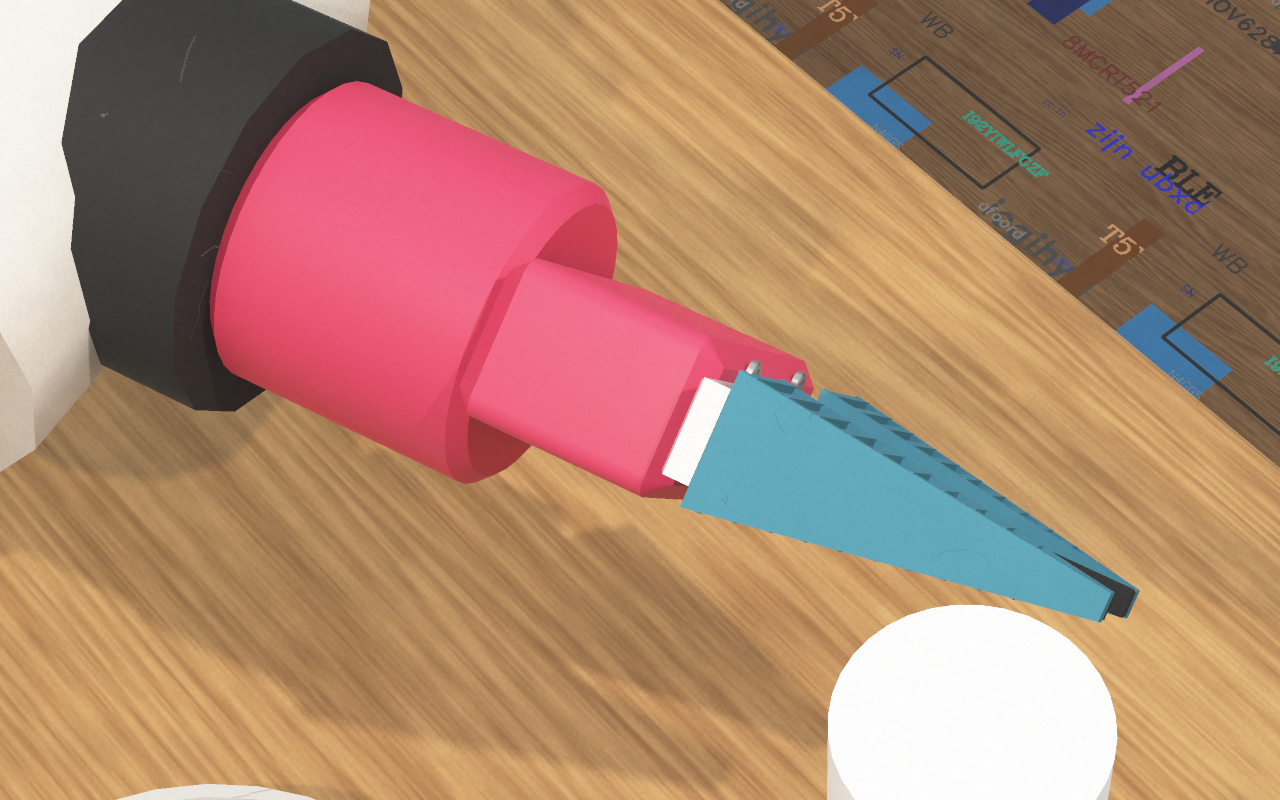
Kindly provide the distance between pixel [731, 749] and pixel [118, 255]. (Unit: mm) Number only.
186

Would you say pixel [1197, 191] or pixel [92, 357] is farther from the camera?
pixel [1197, 191]

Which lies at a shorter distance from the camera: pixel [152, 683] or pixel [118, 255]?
pixel [118, 255]

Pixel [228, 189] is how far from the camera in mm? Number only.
558

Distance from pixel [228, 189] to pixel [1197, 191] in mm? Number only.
1457

